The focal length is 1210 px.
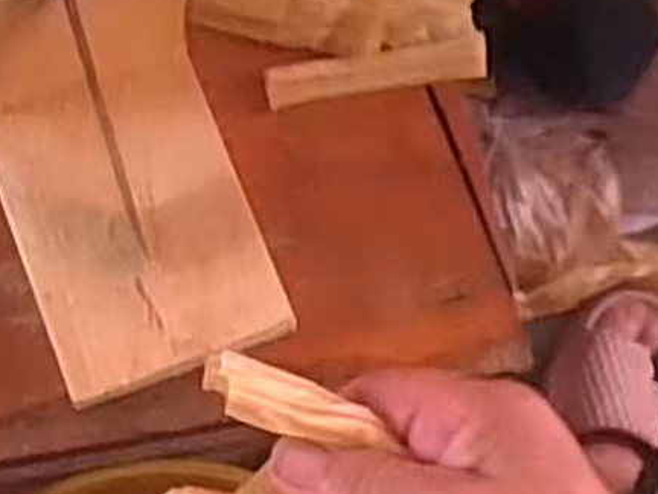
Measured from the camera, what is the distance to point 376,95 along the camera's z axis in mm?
431

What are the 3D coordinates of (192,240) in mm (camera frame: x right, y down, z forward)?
(-44, -2, 392)

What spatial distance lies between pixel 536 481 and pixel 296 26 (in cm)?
19.5

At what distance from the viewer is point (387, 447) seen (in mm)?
328

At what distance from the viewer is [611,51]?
77.6 centimetres

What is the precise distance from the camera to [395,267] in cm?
41.1

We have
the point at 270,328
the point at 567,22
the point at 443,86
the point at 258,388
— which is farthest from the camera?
the point at 567,22

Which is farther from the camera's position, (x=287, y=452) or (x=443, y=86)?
(x=443, y=86)

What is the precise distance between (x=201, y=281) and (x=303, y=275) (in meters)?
0.036

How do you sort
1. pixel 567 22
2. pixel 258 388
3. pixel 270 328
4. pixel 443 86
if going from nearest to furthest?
pixel 258 388, pixel 270 328, pixel 443 86, pixel 567 22

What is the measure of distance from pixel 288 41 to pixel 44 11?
10.1 cm

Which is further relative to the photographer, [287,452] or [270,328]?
[270,328]

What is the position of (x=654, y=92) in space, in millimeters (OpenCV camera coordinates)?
(202, -97, 788)

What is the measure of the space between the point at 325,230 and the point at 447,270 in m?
0.043

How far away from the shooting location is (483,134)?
821mm

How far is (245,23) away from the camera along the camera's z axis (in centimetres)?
42.9

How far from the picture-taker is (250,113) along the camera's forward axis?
16.66 inches

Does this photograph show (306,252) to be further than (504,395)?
Yes

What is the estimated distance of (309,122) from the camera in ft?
1.398

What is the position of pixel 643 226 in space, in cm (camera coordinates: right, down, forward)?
(22.7, -1.5, 91.1)

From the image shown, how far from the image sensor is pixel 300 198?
414 millimetres

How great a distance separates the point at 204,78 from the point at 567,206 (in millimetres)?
448

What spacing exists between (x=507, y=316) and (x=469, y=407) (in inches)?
3.74
